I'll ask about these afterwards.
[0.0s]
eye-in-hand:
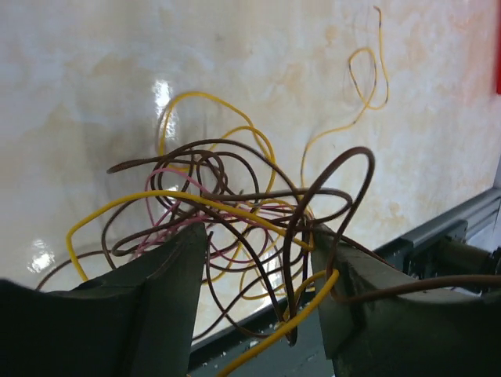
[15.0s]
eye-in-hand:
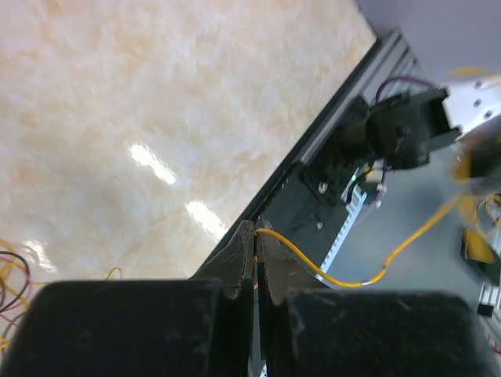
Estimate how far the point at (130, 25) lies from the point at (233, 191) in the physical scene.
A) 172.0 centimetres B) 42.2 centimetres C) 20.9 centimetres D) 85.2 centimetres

C

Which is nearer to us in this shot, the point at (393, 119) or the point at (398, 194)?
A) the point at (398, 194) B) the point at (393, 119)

B

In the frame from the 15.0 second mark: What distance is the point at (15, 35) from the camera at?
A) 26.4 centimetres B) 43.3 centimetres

A

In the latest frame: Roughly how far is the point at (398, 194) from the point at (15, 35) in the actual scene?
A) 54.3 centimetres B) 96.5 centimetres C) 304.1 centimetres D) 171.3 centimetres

A

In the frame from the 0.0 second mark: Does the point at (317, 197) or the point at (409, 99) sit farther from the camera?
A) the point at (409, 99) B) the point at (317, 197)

A

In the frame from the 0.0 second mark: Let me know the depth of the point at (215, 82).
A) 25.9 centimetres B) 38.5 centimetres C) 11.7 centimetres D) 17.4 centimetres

D

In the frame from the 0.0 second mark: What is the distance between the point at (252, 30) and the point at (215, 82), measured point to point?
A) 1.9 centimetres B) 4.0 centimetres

B

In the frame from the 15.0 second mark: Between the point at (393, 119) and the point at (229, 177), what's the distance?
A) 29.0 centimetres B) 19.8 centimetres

B

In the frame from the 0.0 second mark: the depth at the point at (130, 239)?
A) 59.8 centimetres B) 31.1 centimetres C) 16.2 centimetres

C

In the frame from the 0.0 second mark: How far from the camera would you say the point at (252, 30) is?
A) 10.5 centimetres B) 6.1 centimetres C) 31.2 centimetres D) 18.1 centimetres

D

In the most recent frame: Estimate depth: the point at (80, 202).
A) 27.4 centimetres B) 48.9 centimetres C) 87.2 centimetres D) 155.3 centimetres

A

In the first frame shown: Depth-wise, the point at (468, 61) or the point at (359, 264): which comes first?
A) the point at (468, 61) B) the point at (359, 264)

B

